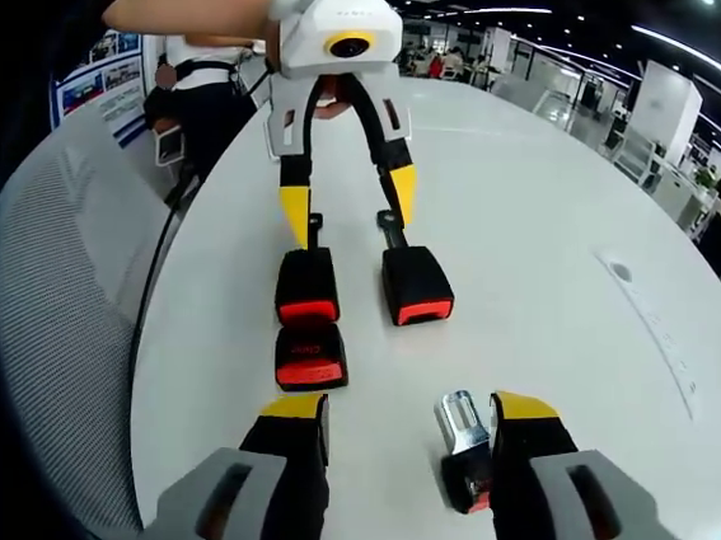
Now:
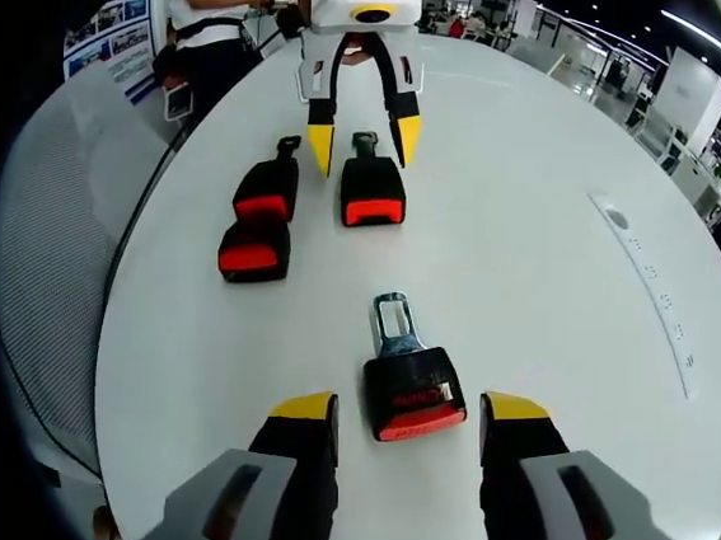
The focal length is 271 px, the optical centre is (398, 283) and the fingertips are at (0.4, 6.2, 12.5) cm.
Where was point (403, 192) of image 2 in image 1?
[449, 288]
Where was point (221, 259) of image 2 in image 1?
[280, 373]
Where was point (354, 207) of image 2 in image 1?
[405, 309]
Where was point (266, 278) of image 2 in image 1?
[328, 387]
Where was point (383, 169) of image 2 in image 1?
[424, 261]
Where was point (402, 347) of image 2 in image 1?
[471, 438]
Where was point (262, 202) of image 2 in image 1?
[310, 307]
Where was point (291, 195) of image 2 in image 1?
[335, 294]
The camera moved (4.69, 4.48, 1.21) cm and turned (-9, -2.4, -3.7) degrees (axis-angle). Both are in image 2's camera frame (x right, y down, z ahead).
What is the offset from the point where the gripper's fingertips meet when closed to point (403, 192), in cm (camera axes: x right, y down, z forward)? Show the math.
Same point in image 1: (449, 288)
Lens distortion: small
Corrected for the turn = (449, 288) rotated by (9, 2.4, 3.7) degrees = (462, 249)
Parallax in x = 462 − 403 = 59 px
Pixels from centre = 462 − 398 = 64 px
Depth = (focal length × move right − pixels from centre × move ahead) / parallax = (271 × 4.69 − 64 × 1.21) / 59 = (1270.99 − 77.44) / 59 = 1193.55 / 59 = 20.2 cm
Right of the camera ≈ 0.4 cm
Down from the camera ≈ -7.1 cm
From the fingertips = (right, down, depth) − fingertips = (0.4, -7.1, 20.2) − (0.4, 6.2, 12.5) = (0.0, -13.3, 7.7) cm
If I closed now, would that point be between the fingertips? no
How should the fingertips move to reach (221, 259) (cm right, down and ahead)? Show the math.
Same point in image 1: (280, 373)
Lens distortion: too large to triangulate
Depth by eye ≈ 15.5 cm
Right of the camera ≈ -12.0 cm
Down from the camera ≈ -1.6 cm
From the fingertips = (right, down, depth) − fingertips = (-12.0, -1.6, 15.5) − (0.4, 6.2, 12.5) = (-12.4, -7.8, 3.0) cm
If I closed now, would that point be between the fingertips? no
